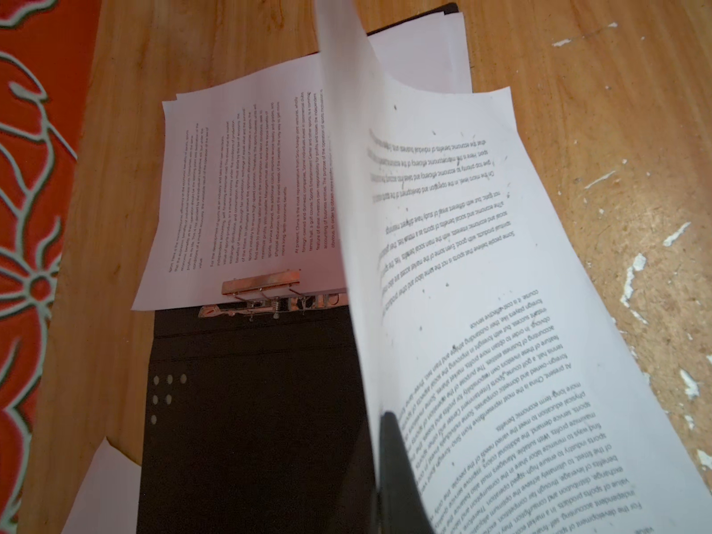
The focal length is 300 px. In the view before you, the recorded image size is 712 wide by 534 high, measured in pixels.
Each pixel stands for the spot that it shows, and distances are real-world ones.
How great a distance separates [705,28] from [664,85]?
0.044m

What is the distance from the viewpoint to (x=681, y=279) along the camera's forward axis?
0.526 feet

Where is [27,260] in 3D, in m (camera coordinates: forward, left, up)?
(0.362, 0.364, 0.008)

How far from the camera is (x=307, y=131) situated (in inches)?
10.55

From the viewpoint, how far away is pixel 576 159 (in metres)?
0.190

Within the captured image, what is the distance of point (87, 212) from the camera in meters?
0.361

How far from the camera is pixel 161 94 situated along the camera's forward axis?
1.161 feet

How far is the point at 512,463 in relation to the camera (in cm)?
16.6

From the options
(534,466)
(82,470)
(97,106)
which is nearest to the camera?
(534,466)

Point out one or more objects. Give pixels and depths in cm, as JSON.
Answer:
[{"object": "open folder", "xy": [244, 416], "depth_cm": 24.4}]

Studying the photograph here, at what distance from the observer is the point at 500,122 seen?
21.1 centimetres

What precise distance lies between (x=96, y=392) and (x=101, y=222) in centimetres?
16.7

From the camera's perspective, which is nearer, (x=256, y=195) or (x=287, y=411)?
(x=287, y=411)

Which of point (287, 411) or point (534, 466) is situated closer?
point (534, 466)

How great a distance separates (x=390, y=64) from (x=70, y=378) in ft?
1.363

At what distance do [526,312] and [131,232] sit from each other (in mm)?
376

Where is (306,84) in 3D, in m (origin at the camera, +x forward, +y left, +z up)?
(0.276, 0.044, 0.159)

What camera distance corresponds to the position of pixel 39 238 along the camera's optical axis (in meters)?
0.372
